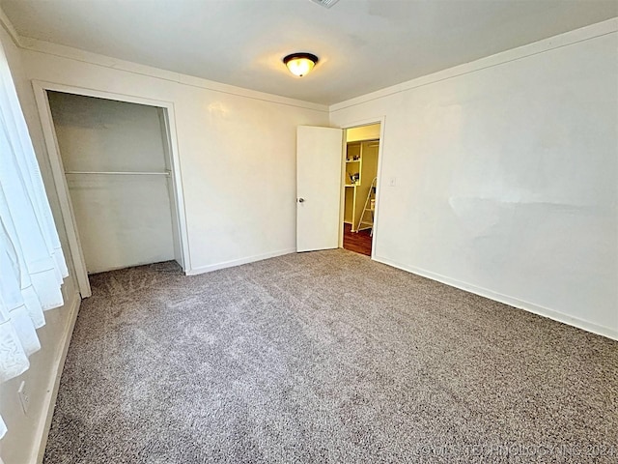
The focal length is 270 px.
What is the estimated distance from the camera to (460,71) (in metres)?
2.71

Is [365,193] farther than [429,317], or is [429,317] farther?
[365,193]

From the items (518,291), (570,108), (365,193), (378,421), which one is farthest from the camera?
(365,193)

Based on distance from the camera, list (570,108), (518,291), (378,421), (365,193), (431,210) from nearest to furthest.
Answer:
(378,421) < (570,108) < (518,291) < (431,210) < (365,193)

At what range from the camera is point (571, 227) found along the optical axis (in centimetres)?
222

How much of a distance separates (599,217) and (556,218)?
0.25 meters

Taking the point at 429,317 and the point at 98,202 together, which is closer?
the point at 429,317

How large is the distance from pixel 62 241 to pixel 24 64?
1.52 m

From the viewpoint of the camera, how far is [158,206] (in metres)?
3.77

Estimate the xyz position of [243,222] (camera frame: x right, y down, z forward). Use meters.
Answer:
(-0.91, -0.13, 3.73)

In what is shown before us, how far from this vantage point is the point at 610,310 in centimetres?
211

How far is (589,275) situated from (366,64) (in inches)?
106

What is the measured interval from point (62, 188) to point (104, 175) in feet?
2.83

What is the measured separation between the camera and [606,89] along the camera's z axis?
1970 mm

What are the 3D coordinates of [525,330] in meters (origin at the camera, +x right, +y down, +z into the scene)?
(1.81, 0.82, 2.22)

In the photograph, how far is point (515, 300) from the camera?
2.60 meters

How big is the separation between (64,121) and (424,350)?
4.35 meters

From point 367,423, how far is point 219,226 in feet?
9.21

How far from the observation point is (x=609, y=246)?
2.08 metres

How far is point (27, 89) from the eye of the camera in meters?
2.20

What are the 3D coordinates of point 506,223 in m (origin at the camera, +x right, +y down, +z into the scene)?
(1.91, -0.08, 2.58)

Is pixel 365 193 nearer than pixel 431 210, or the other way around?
pixel 431 210

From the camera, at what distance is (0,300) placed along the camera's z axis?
2.94ft
